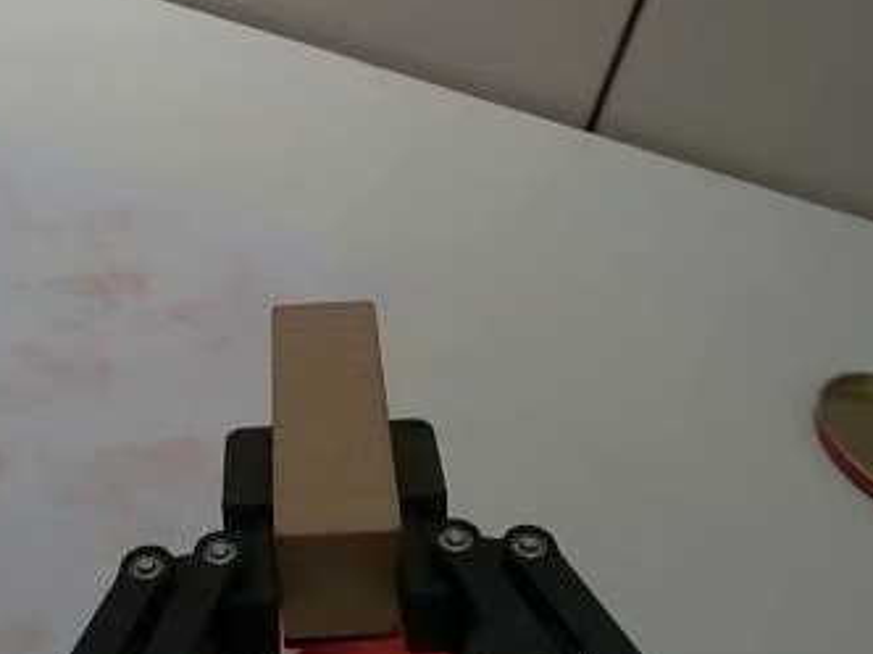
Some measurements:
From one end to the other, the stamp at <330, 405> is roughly 0.052 m.
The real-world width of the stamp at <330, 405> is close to 0.018 m.
